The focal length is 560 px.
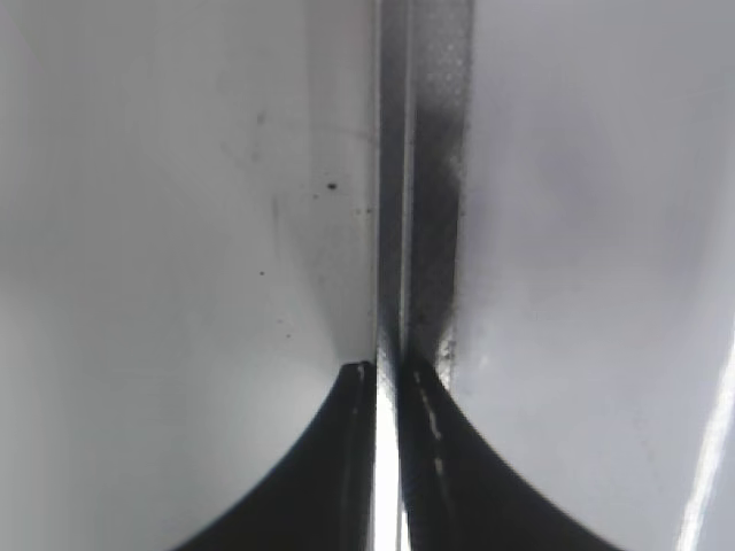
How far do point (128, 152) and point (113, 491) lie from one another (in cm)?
8.3

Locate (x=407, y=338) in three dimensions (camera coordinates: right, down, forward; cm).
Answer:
(0.8, 1.7, 11.8)

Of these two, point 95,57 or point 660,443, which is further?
point 660,443

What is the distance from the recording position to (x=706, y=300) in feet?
0.382

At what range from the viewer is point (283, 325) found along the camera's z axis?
12.0cm

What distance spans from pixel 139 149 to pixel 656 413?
12.2 cm

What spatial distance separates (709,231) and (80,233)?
124 mm

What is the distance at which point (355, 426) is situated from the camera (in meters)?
0.089

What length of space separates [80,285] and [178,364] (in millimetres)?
26

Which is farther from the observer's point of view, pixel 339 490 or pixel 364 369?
pixel 364 369

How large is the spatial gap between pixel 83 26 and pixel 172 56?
16mm

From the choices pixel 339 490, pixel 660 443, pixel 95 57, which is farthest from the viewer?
pixel 660 443

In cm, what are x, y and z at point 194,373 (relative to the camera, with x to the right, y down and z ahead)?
(-3.8, 2.6, 12.4)

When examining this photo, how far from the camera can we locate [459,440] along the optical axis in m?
0.086

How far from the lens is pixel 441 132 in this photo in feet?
0.342

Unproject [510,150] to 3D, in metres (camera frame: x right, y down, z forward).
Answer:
(0.027, -0.020, 0.106)

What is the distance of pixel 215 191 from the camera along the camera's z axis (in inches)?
4.32

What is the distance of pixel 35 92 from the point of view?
0.103 meters

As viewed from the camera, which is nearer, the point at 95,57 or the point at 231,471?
the point at 95,57

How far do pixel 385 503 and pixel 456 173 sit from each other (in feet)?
0.261

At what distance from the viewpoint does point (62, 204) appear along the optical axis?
111 mm

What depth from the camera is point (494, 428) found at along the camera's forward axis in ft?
0.415

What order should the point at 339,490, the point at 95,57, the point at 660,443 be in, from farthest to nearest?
the point at 660,443, the point at 95,57, the point at 339,490
